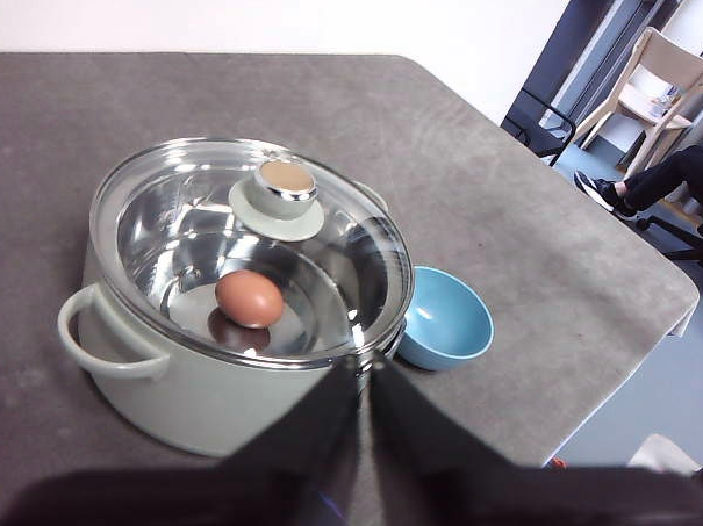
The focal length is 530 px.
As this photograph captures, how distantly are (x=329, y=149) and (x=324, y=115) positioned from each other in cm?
9.9

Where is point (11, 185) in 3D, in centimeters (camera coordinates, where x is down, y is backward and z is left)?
(-7.8, -53.9, 34.0)

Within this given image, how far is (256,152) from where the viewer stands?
47.4 cm

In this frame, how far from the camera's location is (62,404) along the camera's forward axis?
0.401 meters

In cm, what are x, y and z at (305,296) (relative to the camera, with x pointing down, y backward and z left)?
(3.2, -49.6, 4.4)

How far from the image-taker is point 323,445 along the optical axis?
0.085 metres

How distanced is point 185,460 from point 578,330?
0.495 metres

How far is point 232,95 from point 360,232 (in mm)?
446

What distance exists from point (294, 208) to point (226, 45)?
662 millimetres

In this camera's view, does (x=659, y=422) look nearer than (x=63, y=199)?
No

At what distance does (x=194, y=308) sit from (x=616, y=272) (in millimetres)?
644

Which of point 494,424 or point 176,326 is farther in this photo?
point 494,424

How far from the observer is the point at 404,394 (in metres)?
0.103

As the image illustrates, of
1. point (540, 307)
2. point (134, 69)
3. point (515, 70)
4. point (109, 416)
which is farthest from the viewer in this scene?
point (515, 70)

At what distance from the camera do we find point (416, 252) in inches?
26.74

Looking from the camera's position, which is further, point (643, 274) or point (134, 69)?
point (643, 274)

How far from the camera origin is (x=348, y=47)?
1.085 m

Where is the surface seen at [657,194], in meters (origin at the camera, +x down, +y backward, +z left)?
(-0.341, -2.595, -1.516)

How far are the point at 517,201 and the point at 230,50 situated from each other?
0.555m

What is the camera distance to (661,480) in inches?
2.17

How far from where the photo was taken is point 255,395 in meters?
0.335

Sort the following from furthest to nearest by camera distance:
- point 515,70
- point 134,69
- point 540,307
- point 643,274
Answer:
point 515,70 > point 643,274 > point 134,69 > point 540,307

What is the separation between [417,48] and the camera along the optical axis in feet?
4.029
